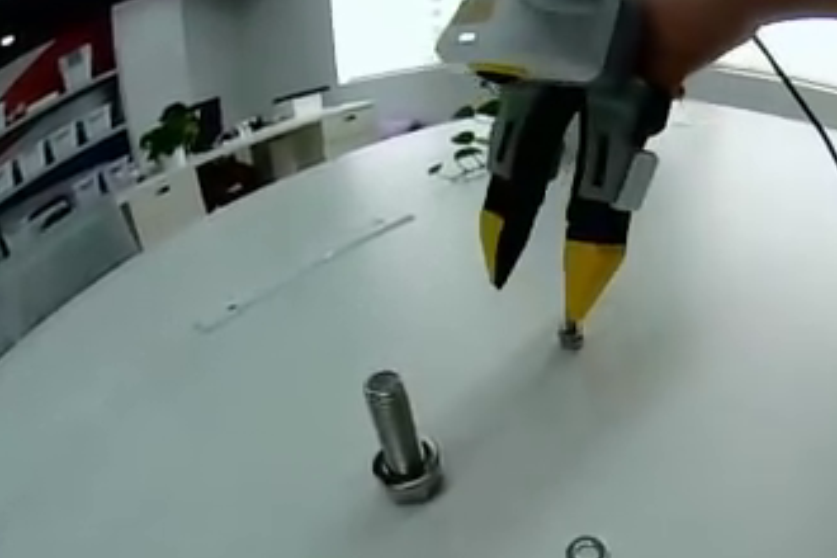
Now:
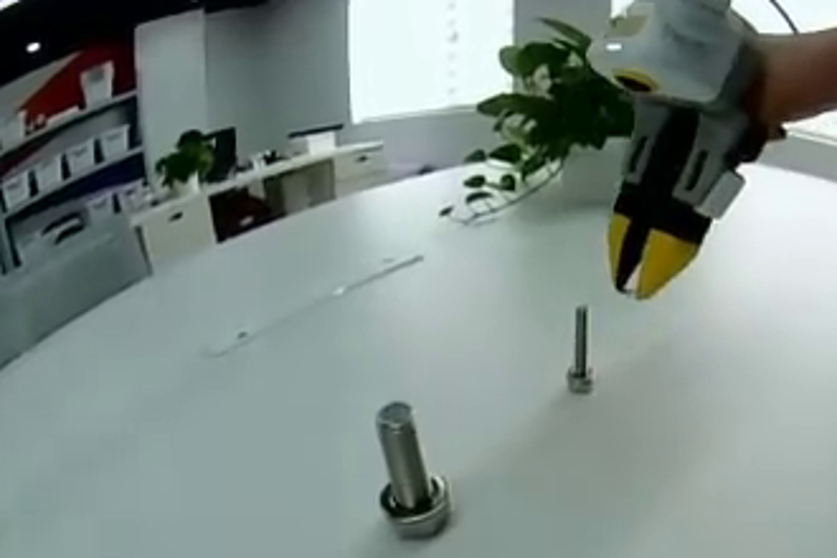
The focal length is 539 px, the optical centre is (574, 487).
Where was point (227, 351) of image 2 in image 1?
[217, 324]
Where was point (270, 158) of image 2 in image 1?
[256, 124]
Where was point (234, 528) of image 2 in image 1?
[231, 504]
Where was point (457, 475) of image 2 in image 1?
[449, 438]
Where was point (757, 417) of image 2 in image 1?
[751, 370]
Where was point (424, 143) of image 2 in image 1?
[414, 99]
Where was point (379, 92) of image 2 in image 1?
[363, 53]
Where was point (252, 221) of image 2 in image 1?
[240, 189]
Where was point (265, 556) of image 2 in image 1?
[262, 530]
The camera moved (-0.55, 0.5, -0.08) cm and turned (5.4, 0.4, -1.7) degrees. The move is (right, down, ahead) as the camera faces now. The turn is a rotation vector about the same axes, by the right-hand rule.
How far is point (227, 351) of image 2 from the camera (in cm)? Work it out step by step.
Same point in image 1: (217, 324)
Lens distortion: too large to triangulate
Depth by eye ≈ 43.5 cm
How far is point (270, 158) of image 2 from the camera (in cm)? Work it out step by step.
Same point in image 1: (256, 124)
Lens distortion: too large to triangulate
Depth by eye ≈ 246.6 cm
